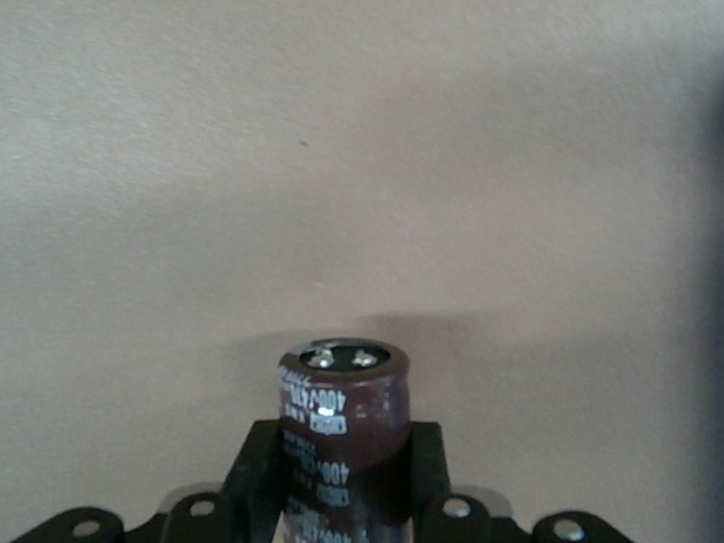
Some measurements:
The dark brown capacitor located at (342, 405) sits 13.9 centimeters from the camera.
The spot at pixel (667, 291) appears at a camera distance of 17.4 centimeters.
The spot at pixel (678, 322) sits 17.6 centimeters from the camera.
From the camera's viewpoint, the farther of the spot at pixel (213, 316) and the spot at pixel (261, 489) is the spot at pixel (213, 316).
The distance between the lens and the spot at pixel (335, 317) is 18.4 centimeters.
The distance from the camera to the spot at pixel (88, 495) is 20.4 centimeters.
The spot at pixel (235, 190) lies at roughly 17.8 centimeters from the camera.
